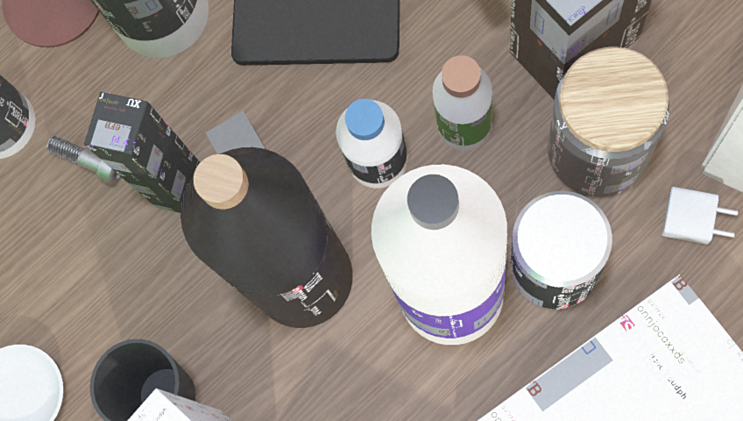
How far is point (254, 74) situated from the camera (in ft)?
3.392

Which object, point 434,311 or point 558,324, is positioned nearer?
point 434,311

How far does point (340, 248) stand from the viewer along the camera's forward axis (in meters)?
0.903

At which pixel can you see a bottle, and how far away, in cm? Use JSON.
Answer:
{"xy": [372, 143], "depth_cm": 90.7}

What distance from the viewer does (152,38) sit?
39.53 inches

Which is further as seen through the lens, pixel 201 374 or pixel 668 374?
pixel 201 374

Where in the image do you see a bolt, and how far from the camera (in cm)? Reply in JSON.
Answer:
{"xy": [82, 159], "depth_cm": 100.9}

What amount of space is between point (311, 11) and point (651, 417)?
458mm

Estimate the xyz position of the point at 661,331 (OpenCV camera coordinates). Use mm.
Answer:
(231, 96, 910)

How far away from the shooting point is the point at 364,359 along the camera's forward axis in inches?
37.81

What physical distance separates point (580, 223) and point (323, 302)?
0.691 ft

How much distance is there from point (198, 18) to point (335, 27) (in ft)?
0.403

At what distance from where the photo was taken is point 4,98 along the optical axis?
3.212ft

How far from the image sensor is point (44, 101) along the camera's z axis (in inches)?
41.28

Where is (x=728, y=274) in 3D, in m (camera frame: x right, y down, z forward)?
(0.295, 0.052, 0.947)

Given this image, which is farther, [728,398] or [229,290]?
[229,290]

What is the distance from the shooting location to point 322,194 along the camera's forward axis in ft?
3.279

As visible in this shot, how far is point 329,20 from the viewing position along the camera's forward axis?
3.380ft

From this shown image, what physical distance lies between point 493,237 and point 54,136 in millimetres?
476
